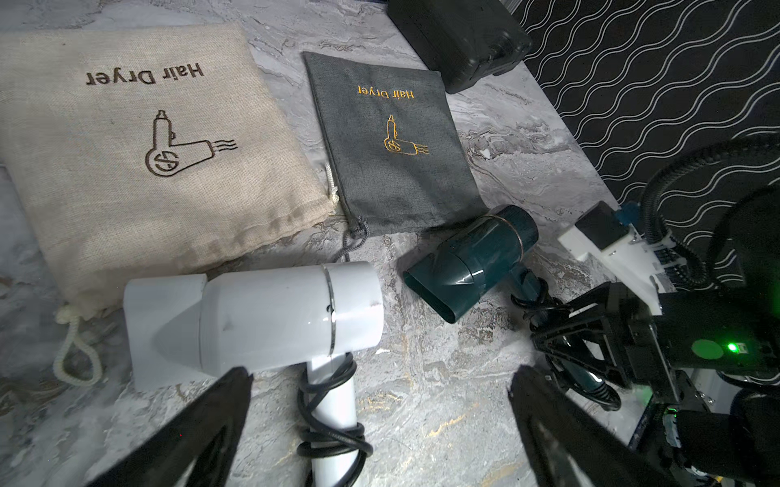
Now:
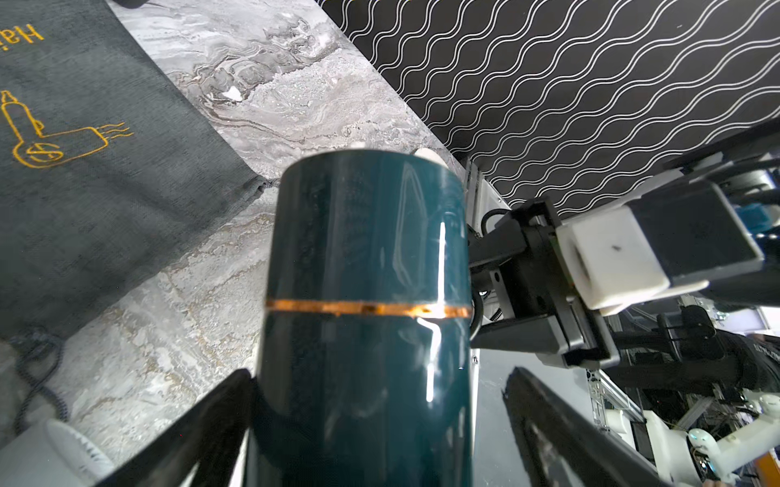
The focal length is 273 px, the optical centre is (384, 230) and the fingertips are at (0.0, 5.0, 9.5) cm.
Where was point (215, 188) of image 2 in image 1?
[458, 202]
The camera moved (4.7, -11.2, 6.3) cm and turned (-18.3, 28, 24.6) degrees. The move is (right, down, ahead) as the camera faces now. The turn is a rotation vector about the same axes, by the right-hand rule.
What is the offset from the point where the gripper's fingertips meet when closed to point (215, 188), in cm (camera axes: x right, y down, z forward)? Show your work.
In image 1: (458, 202)
Lens distortion: small
With the camera's turn undone = (458, 202) rotated by (18.3, -28, -24.6) degrees = (284, 107)
Shift in y = 107 - 188 = -81 px
Pixels from centre = 107 - 230 = -123 px
Depth = (focal length * move down - pixels from centre * move ahead) / shift = (273 * (-11.2) - (-123) * 6.3) / (-81) = (-3057.6 - (-774.9)) / (-81) = -2282.7 / (-81) = 28.2 cm
Right of the camera ~ -17.4 cm
Down from the camera ~ -4.1 cm
Offset = (right, down, depth) - fingertips = (-17.4, -4.1, 28.2) - (0.0, 5.0, 9.5) = (-17.4, -9.1, 18.7) cm
Would closing now pinch that exact spot? no
